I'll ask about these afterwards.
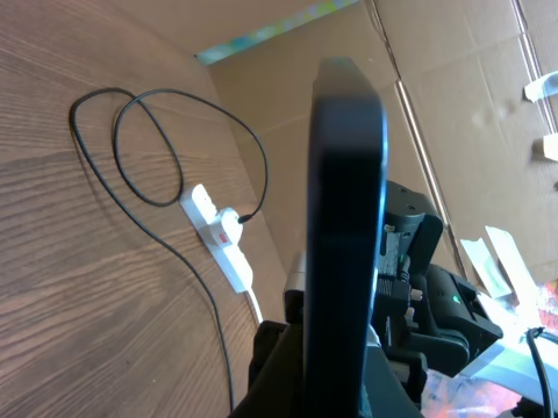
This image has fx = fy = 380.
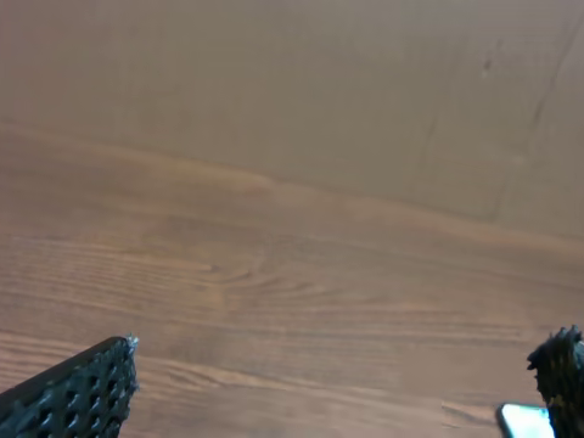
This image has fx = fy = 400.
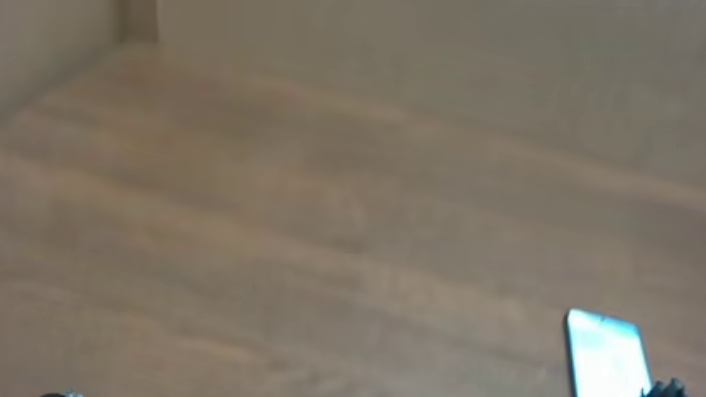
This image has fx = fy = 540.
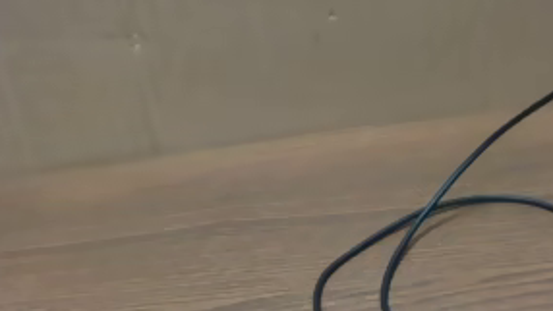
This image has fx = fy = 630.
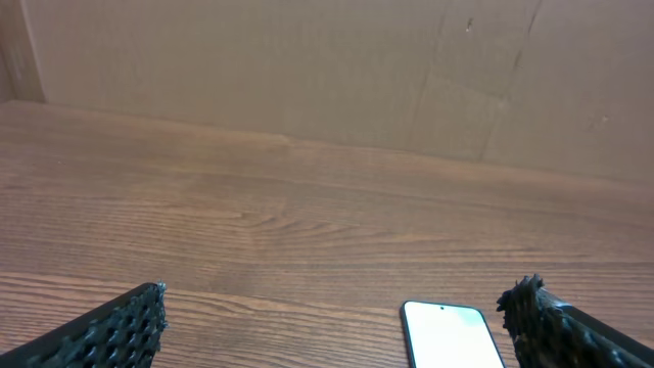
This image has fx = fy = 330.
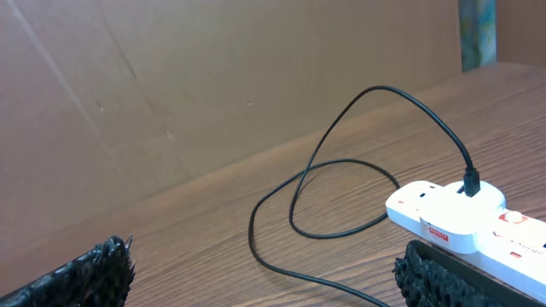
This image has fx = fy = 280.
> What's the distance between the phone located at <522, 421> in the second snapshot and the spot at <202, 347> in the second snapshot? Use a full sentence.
The actual distance between the phone located at <522, 421> in the second snapshot and the spot at <202, 347> in the second snapshot is close to 25.7 cm.
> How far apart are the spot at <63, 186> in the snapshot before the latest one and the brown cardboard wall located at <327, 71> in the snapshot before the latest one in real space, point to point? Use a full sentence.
A string stretched from the spot at <63, 186> in the snapshot before the latest one to the brown cardboard wall located at <327, 71> in the snapshot before the latest one would measure 41.3 cm.
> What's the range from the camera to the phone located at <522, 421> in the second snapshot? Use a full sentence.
The phone located at <522, 421> in the second snapshot has a depth from the camera of 28.9 cm.
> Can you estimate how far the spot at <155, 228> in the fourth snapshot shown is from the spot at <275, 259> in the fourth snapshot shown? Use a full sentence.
Going straight from the spot at <275, 259> in the fourth snapshot shown to the spot at <155, 228> in the fourth snapshot shown covers 12.1 cm.
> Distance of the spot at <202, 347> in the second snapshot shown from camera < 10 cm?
no
